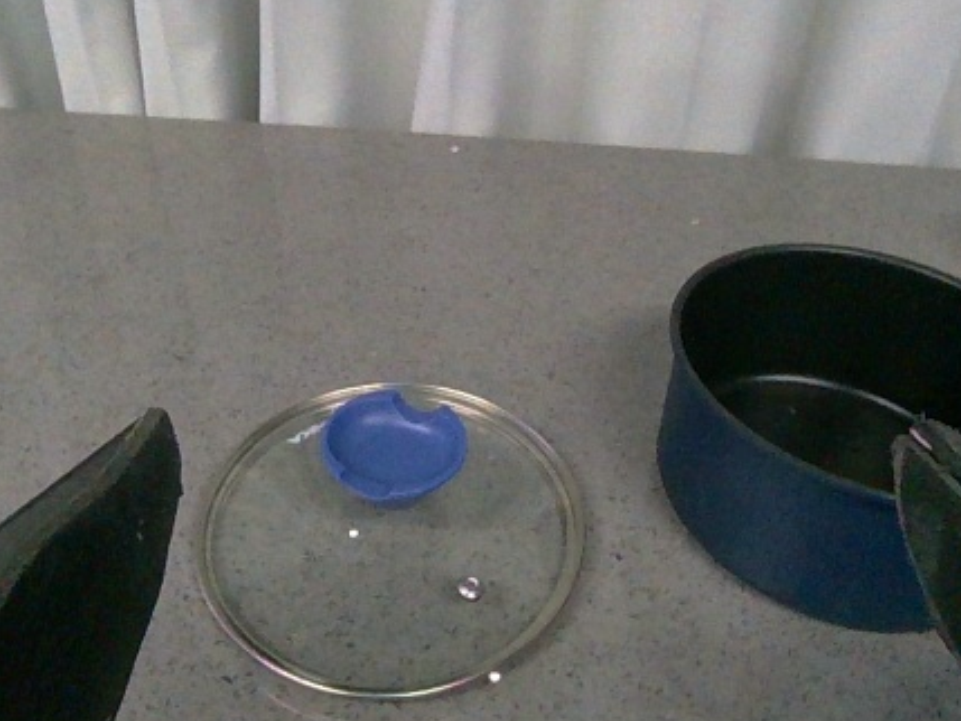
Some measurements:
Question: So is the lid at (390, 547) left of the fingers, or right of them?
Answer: Left.

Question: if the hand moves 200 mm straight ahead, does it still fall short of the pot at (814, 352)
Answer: Yes.

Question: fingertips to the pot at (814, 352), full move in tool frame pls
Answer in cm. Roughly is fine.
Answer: 19 cm right; 21 cm down; 30 cm forward.

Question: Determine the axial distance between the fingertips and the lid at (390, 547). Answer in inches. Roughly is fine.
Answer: 8 in.

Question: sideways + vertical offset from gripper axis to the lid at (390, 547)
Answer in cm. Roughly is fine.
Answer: 3 cm left; 23 cm down.

